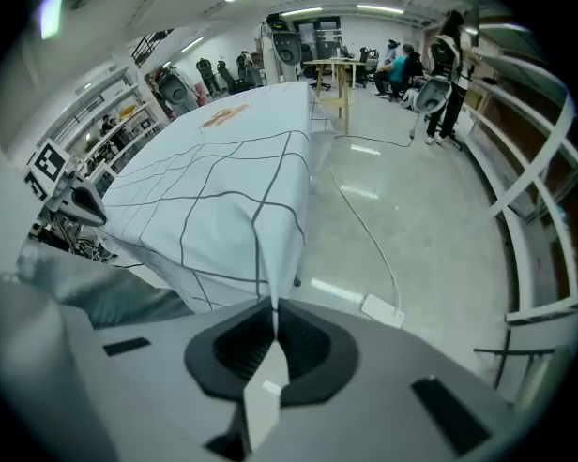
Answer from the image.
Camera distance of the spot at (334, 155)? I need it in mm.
1124 mm
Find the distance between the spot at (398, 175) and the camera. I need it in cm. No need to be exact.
95 cm
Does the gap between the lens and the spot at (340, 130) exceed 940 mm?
yes
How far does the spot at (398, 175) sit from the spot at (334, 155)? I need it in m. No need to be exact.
0.55 m
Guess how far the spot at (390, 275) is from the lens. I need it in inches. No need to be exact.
25 in
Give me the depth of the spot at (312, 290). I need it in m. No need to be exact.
0.67 m
